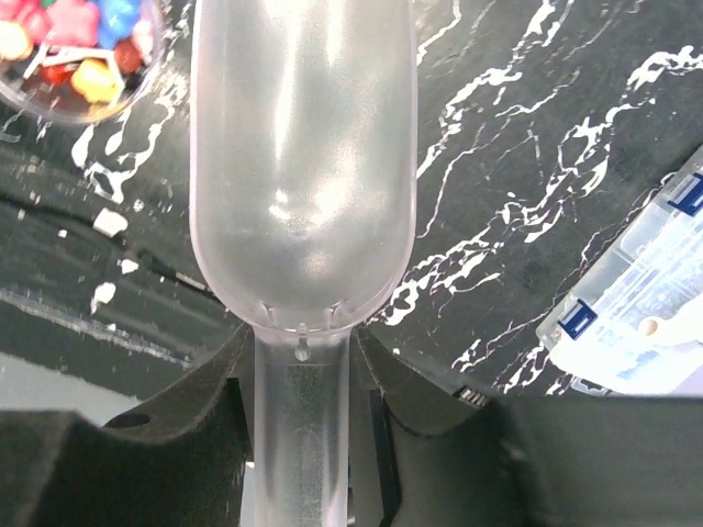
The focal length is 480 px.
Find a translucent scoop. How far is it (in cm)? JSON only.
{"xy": [304, 103], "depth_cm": 12.5}
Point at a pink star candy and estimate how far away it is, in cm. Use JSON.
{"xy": [78, 24], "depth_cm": 21.3}
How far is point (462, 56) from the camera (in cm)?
29.1
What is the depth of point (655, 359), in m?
0.391
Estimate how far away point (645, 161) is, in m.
0.347
